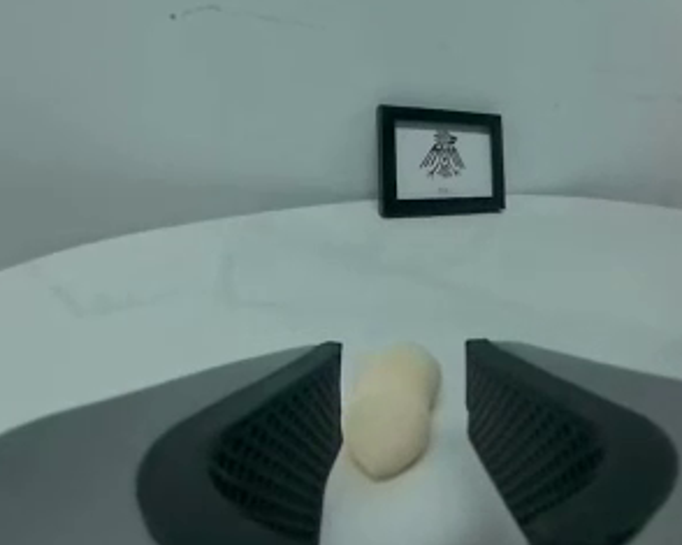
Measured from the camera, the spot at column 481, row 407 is 3.7 in away.
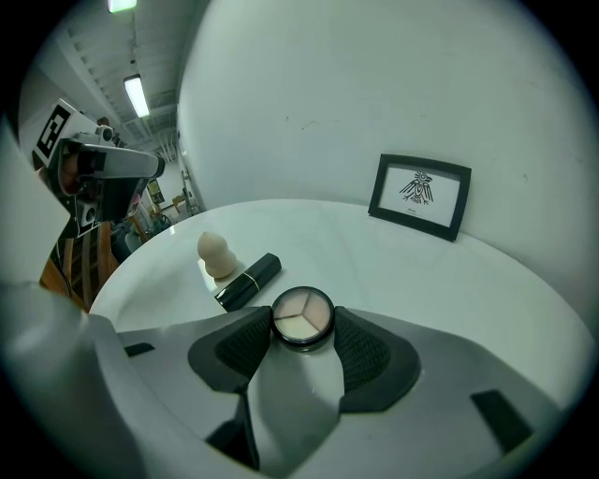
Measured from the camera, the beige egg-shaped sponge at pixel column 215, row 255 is 5.6 in away.
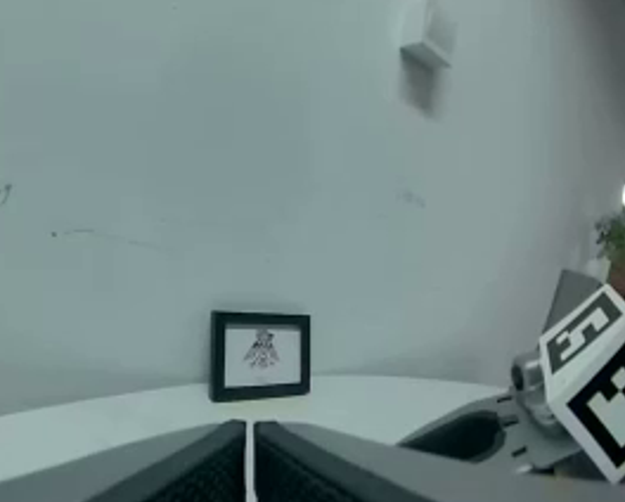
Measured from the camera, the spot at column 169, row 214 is 15.1 in away.
